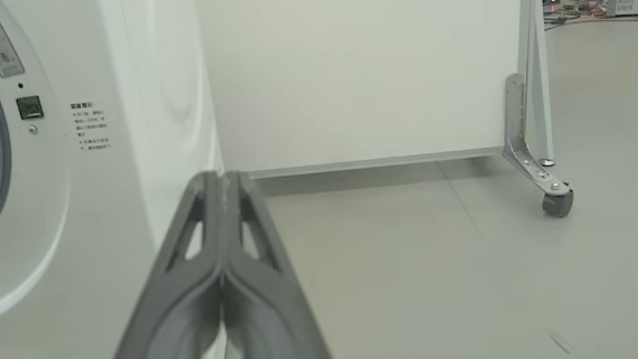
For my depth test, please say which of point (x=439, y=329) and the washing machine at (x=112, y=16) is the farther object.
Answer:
Point (x=439, y=329)
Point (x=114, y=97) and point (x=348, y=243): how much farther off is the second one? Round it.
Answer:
64 cm
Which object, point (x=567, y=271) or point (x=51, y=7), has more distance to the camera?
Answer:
Point (x=567, y=271)
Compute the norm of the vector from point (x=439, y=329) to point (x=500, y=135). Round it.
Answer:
52 cm
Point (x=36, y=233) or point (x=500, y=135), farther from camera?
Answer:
Point (x=500, y=135)
